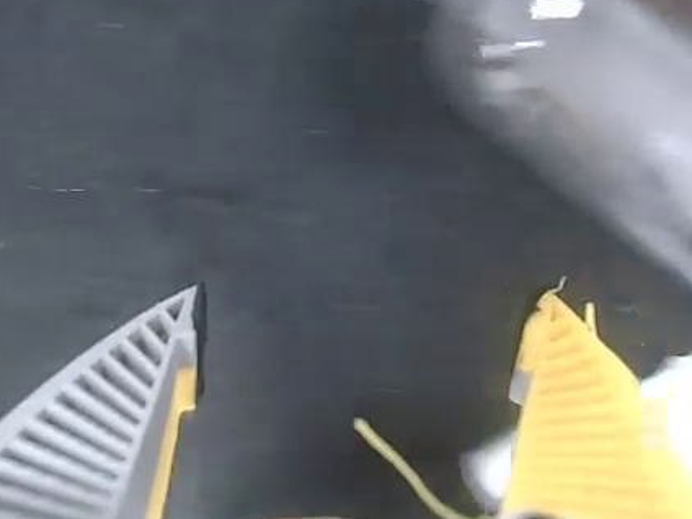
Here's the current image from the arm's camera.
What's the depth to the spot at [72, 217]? 16.6 centimeters
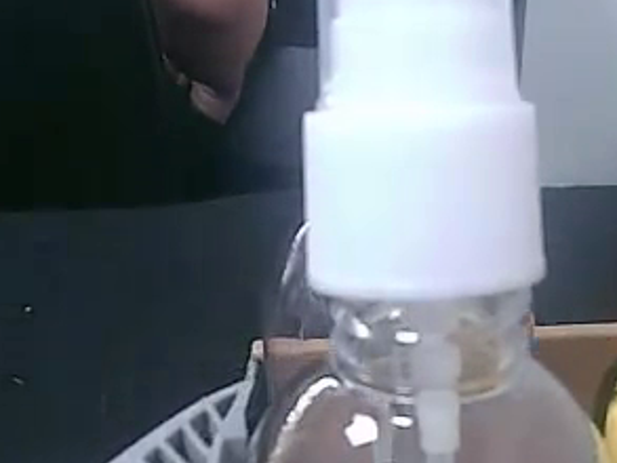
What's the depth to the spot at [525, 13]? 149.9 centimeters
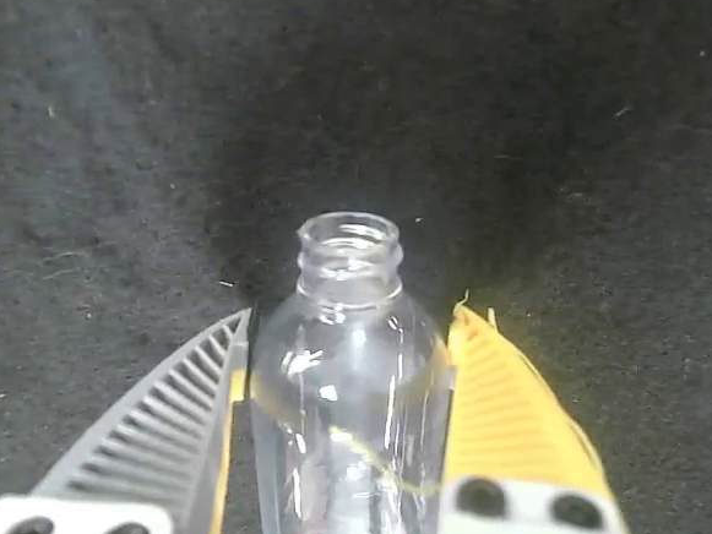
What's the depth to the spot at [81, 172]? 11.1 centimeters
